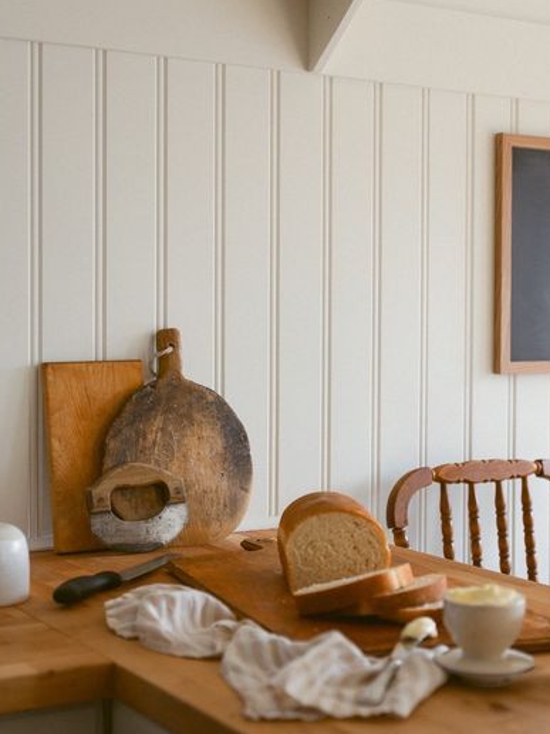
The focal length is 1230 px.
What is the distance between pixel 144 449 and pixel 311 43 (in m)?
0.85

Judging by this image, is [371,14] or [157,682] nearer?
[157,682]

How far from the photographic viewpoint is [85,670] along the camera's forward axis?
1.38 m

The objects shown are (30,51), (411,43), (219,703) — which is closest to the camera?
(219,703)

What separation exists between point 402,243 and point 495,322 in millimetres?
288

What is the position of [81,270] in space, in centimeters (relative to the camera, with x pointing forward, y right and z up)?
(218, -34, 17)

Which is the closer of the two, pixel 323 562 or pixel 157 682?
pixel 157 682

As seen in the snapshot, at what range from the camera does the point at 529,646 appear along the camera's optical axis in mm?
1402

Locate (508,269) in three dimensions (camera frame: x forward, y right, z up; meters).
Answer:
(2.63, 0.50, 0.21)

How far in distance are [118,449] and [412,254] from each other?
0.77m

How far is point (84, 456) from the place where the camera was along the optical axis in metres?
2.16

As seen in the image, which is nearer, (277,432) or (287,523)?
(287,523)

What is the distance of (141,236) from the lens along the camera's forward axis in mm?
2238

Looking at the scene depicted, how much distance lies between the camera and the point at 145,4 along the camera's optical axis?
222 cm

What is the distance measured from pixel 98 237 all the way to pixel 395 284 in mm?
648

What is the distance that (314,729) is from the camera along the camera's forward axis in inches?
45.3

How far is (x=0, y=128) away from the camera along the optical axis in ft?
6.92

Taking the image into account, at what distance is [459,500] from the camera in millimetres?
2596

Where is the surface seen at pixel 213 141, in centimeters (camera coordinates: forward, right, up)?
(231, -11, 42)

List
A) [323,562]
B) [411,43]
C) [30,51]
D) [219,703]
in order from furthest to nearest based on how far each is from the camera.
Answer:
[411,43] → [30,51] → [323,562] → [219,703]

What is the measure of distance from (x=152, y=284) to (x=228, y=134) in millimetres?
326

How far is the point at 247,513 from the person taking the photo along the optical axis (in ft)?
7.77

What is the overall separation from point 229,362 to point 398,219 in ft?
1.59
